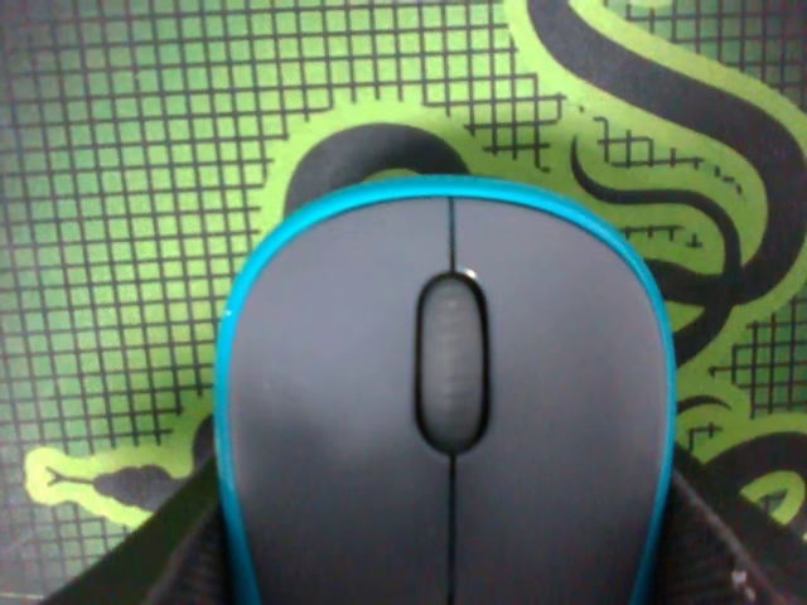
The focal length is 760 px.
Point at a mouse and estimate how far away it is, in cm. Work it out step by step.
Location: (444, 409)
Edges: (214, 390), (673, 390)
Size in pixels = 673 - 214 = 459 px
Actual size ≈ 5.4 cm
Depth = focal length × actual size / size in pixels = 760 × 5.4 / 459 = 8.9 cm
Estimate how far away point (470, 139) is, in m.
0.124
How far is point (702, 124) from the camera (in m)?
0.126
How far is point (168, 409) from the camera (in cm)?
13.0
